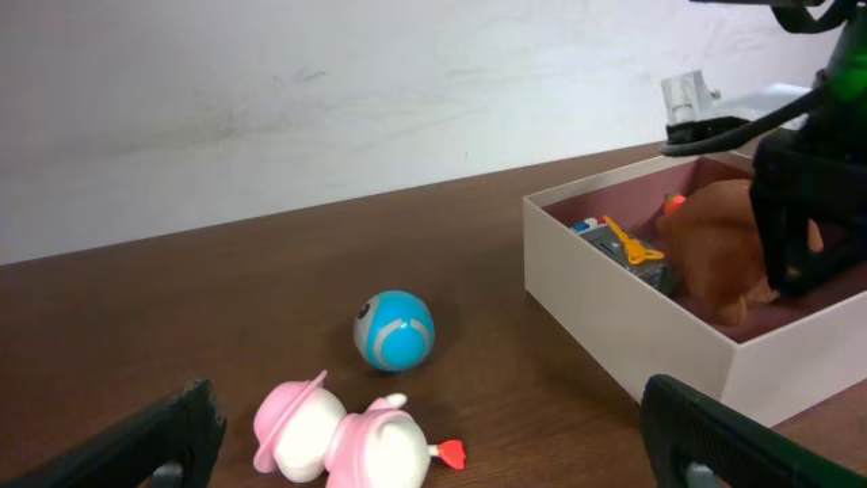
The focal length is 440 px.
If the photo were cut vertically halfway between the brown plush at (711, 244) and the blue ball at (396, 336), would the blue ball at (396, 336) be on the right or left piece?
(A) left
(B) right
A
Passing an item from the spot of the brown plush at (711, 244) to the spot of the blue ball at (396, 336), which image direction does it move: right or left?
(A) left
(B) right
A
